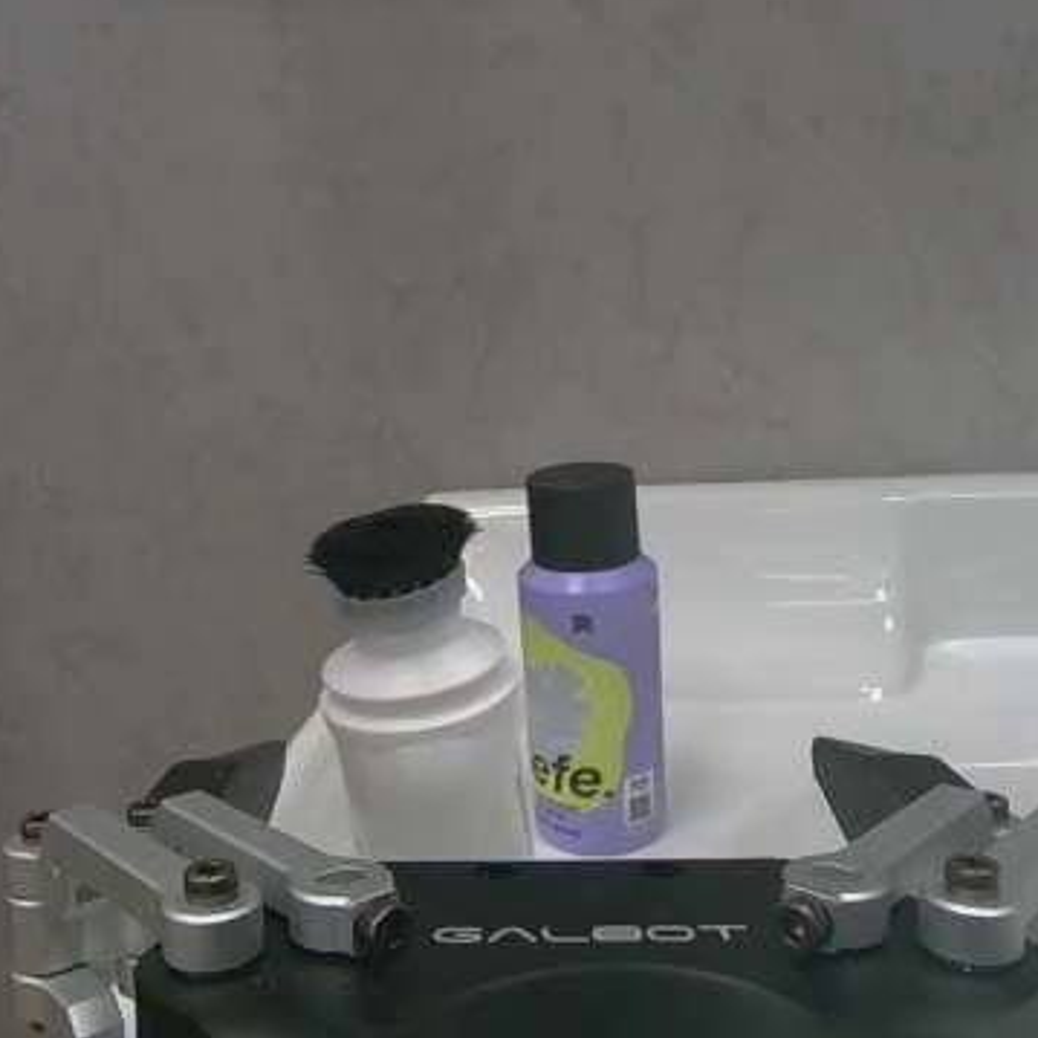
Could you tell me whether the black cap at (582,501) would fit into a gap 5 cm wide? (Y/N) Y.
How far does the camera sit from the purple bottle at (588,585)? 34.2 cm.
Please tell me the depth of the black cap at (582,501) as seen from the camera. 34.0 cm.
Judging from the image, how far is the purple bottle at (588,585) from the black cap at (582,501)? 2.5 cm.
